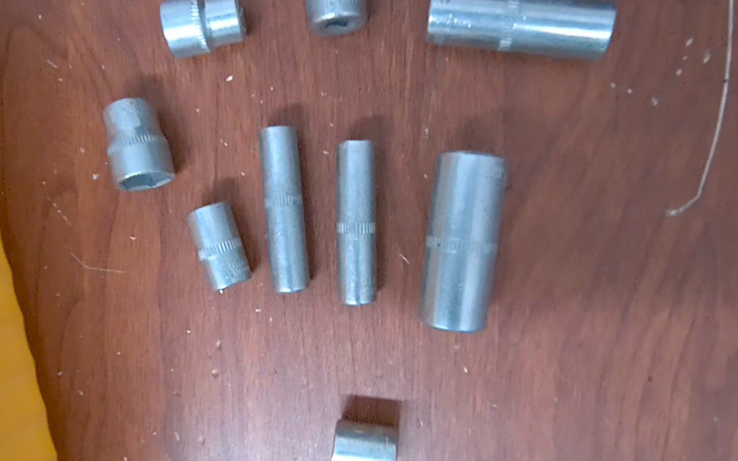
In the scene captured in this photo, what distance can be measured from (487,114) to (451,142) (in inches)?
0.49

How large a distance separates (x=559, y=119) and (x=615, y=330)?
0.196 feet

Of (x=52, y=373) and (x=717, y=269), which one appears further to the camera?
(x=52, y=373)

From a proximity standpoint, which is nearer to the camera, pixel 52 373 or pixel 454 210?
pixel 454 210

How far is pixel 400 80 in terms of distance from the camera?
0.164 metres

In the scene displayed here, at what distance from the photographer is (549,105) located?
6.28 inches

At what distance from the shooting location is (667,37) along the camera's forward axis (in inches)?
6.11

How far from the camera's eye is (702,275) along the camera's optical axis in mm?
157

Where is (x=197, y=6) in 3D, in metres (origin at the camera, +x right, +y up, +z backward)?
(-0.050, 0.059, -0.156)

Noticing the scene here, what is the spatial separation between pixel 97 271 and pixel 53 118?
49mm

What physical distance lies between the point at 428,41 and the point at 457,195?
4.6cm

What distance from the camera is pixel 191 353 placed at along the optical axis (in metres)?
0.175

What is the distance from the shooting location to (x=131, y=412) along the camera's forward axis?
178 mm

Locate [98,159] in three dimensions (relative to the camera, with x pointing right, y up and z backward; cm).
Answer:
(-9.0, 2.2, -17.6)

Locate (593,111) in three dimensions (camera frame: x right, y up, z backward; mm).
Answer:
(63, 31, -158)

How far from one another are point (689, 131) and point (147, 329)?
174 millimetres

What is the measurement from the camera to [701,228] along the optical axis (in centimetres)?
15.6

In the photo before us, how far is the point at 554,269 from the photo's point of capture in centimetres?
16.1

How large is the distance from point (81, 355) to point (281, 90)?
0.109 meters

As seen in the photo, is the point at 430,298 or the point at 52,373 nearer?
the point at 430,298

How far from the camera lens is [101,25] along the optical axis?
0.569 feet
